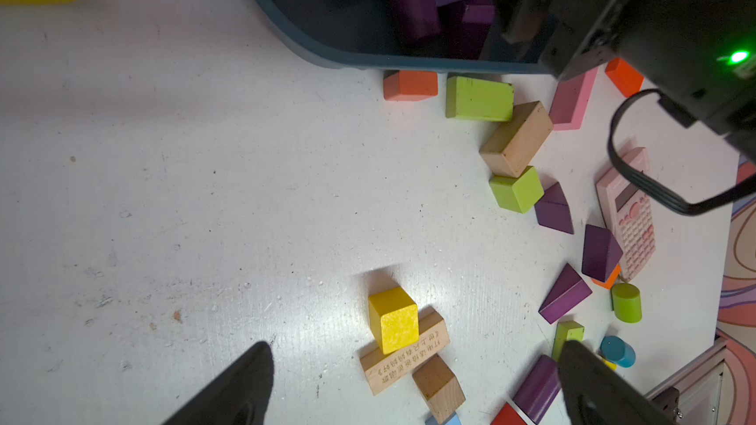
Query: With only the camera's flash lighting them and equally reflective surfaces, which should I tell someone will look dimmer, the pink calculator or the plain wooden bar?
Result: the pink calculator
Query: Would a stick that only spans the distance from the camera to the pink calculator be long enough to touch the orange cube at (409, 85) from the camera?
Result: yes
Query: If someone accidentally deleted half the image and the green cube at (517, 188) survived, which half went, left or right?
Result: left
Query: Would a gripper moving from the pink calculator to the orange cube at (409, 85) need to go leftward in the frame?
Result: yes
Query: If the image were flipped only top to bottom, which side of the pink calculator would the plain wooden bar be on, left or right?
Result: left
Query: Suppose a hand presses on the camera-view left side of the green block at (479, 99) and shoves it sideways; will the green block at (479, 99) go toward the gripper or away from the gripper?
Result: away from the gripper
